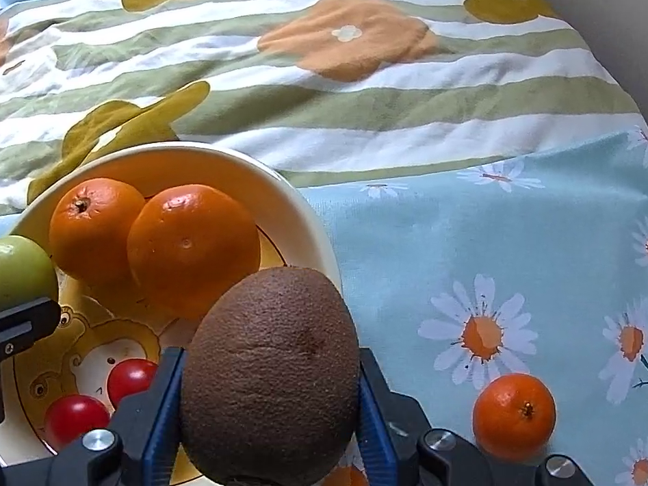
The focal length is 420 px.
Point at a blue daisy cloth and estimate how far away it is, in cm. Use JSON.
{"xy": [566, 266], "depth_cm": 19.2}
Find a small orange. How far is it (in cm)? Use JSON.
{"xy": [512, 408], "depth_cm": 14.0}
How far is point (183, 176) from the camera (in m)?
0.230
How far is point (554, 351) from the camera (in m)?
0.171
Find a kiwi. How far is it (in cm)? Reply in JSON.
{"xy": [269, 387], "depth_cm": 9.3}
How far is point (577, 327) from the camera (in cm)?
17.4
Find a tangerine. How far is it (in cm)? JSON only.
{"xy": [94, 214], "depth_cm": 19.2}
